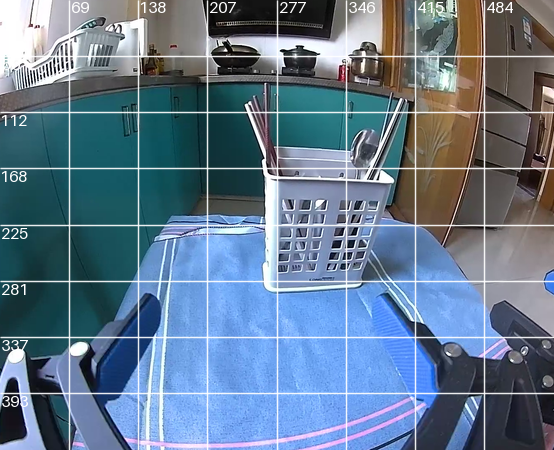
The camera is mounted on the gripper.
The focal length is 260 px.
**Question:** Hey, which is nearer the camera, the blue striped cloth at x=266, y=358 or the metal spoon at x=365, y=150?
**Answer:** The blue striped cloth.

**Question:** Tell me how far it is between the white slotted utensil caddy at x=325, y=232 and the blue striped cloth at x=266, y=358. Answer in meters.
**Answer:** Roughly 0.150 m.

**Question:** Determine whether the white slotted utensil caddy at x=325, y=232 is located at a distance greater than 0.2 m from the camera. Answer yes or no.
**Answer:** Yes.

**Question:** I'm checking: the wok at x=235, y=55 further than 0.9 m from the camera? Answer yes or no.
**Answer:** Yes.

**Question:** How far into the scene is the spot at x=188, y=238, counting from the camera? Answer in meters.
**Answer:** Roughly 0.409 m.

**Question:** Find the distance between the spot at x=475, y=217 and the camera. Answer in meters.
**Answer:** Roughly 1.448 m.

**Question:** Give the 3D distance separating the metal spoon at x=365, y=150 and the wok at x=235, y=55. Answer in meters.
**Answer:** Roughly 1.386 m.

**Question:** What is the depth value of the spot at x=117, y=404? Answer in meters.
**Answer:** Roughly 0.166 m.

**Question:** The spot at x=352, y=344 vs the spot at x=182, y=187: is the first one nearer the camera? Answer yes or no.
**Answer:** Yes.

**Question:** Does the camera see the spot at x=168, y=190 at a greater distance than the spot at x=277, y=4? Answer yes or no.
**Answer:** No.

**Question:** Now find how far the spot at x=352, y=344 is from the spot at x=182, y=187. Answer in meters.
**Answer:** Roughly 1.175 m.

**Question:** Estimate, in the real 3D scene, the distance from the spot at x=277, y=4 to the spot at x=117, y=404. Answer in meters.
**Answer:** Roughly 1.965 m.

